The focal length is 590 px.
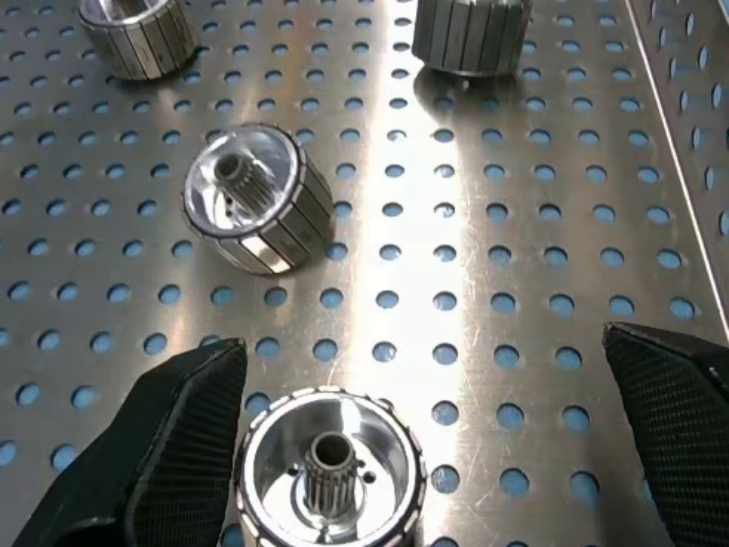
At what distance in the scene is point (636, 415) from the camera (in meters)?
0.096

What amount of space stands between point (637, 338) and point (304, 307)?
0.274 ft

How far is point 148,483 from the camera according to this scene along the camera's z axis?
0.217ft

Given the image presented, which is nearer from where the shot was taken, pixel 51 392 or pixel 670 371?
pixel 670 371

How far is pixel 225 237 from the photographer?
6.00 inches

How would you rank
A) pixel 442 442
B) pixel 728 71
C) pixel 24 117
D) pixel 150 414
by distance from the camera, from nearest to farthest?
pixel 150 414 → pixel 442 442 → pixel 728 71 → pixel 24 117

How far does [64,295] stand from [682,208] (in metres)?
0.174

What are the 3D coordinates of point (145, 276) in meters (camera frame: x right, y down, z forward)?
(-0.061, 0.001, 0.162)

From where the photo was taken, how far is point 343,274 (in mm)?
157

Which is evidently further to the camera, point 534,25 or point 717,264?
point 534,25

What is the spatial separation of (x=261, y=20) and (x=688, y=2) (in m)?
0.147

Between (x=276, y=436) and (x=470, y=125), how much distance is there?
0.113m

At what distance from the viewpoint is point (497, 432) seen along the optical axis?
0.432 ft

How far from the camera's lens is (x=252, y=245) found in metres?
0.153

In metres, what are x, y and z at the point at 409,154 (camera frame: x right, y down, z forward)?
(0.014, -0.036, 0.176)

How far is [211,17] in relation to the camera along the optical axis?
8.78 inches

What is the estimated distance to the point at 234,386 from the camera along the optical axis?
105mm

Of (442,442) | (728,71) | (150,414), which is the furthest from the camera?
(728,71)

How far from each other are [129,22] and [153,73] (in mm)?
18

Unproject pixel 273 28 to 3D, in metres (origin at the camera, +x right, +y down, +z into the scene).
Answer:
(-0.034, -0.091, 0.216)

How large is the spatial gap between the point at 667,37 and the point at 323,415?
16.4 cm

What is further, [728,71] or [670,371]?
[728,71]

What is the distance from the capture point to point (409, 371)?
0.141m
